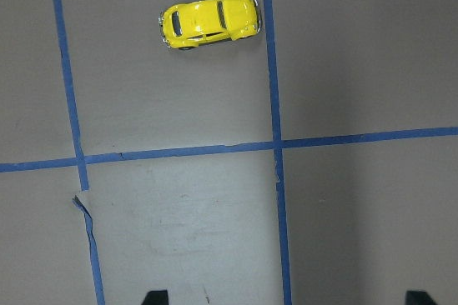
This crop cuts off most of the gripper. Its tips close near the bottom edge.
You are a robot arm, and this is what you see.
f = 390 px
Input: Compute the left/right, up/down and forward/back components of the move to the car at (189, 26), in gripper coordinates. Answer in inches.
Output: 3.3 in left, 6.8 in up, 10.9 in forward
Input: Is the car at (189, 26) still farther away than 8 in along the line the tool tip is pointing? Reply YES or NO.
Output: YES
